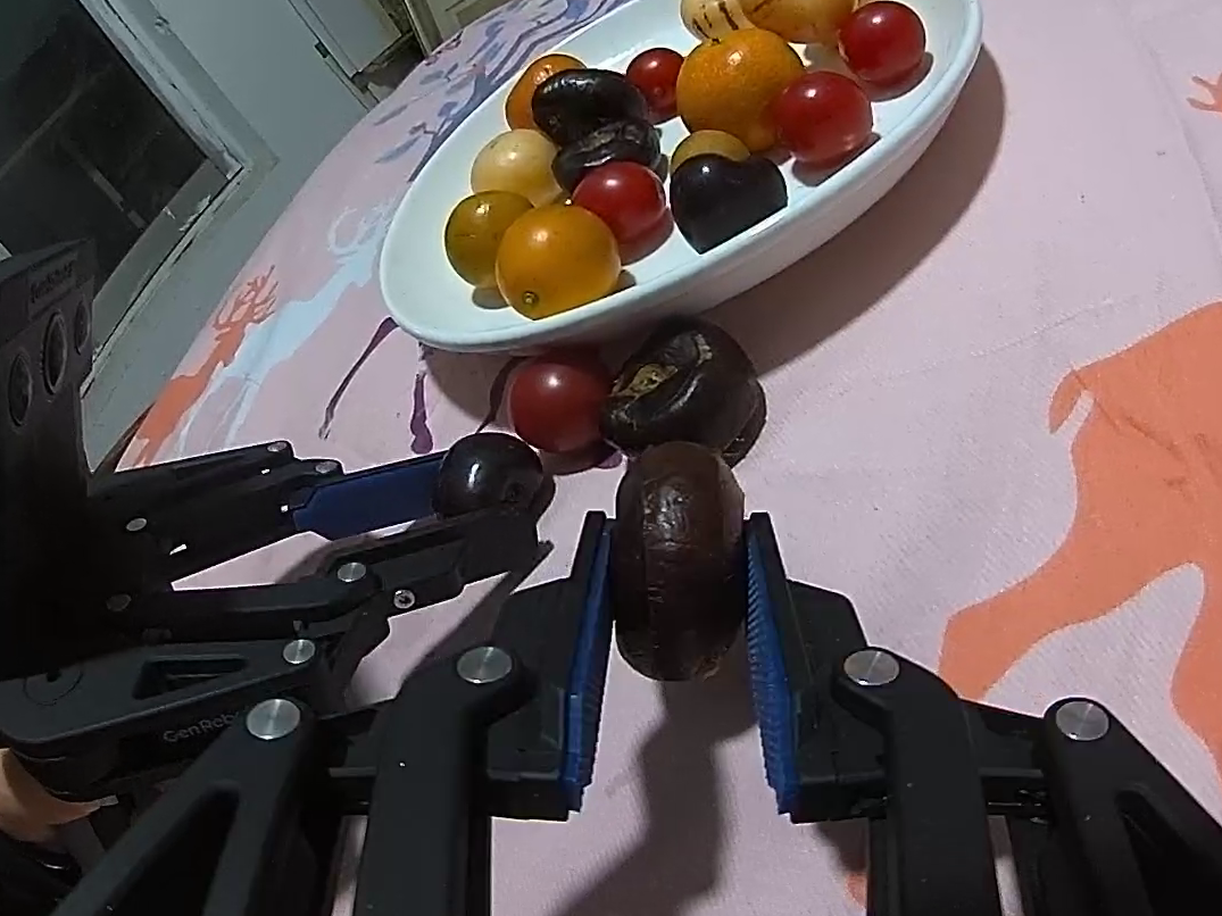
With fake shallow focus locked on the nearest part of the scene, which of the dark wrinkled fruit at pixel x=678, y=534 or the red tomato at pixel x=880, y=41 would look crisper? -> The dark wrinkled fruit.
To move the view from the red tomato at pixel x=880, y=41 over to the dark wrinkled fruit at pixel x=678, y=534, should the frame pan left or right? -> Left.
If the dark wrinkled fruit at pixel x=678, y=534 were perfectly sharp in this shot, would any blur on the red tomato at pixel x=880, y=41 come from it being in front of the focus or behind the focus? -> Behind the focus.
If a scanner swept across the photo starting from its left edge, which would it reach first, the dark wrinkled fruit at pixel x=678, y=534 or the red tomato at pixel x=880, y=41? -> The dark wrinkled fruit.
